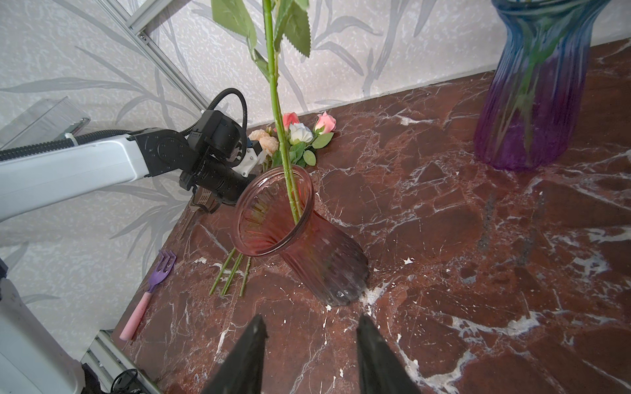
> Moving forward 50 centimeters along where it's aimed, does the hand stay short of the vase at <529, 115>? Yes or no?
no
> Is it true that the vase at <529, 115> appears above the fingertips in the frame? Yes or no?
yes
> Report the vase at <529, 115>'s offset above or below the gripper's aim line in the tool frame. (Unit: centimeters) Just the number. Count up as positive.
5.0
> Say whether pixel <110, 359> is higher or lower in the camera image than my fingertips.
lower
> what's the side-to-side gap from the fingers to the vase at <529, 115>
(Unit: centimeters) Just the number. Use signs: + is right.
27.8
